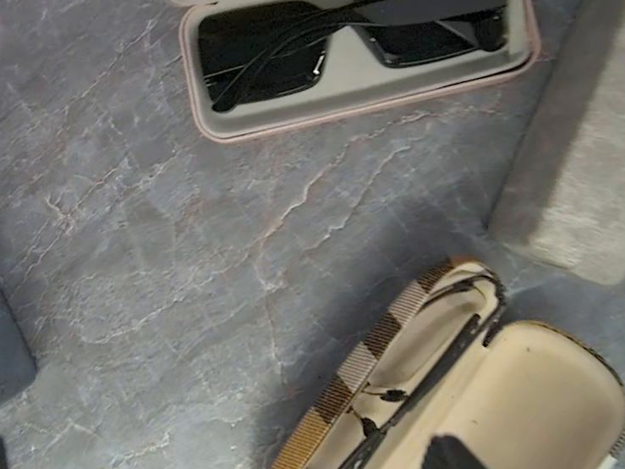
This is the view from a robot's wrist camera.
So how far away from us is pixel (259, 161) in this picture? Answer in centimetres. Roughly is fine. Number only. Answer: 29
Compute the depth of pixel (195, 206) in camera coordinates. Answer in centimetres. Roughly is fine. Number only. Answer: 29
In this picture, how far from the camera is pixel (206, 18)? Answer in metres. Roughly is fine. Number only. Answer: 0.28
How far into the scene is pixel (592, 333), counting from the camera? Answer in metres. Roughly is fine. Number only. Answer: 0.30
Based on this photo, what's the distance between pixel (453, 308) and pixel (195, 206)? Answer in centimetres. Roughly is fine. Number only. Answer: 13
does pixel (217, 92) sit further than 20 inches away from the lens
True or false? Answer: false
